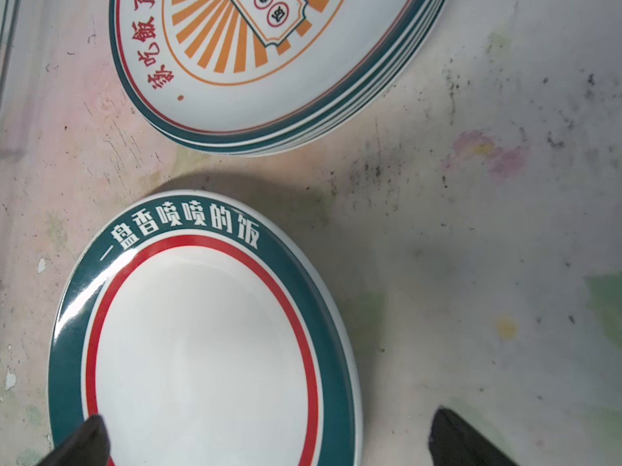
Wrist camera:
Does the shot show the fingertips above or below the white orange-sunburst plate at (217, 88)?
below
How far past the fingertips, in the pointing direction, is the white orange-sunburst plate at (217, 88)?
122 mm
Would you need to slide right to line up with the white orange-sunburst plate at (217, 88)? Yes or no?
no
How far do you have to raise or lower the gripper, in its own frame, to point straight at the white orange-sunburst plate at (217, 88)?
up 77 mm
